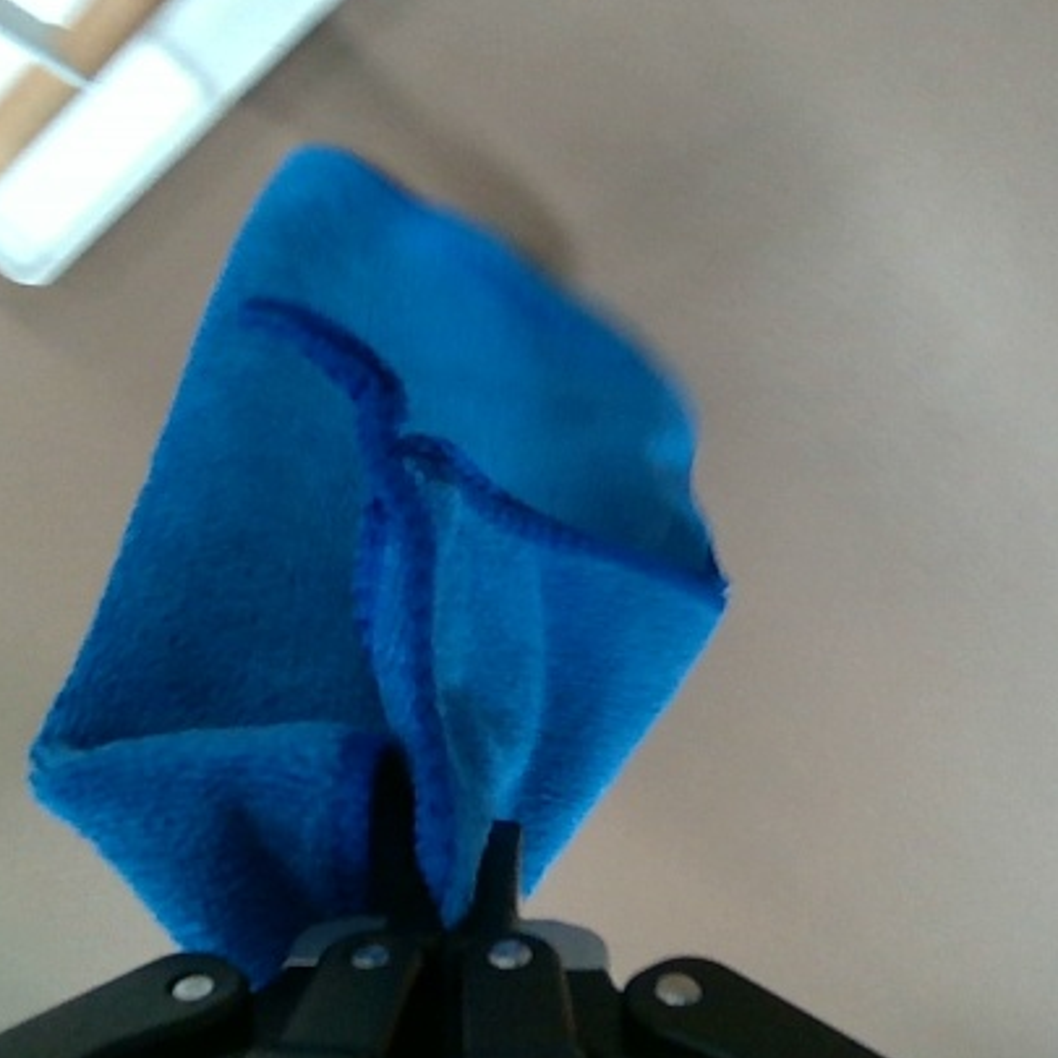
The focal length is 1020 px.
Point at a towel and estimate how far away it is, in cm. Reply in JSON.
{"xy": [393, 607], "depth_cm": 19.4}
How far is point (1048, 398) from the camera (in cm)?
42.8
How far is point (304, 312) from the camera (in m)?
0.24
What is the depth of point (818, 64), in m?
0.35
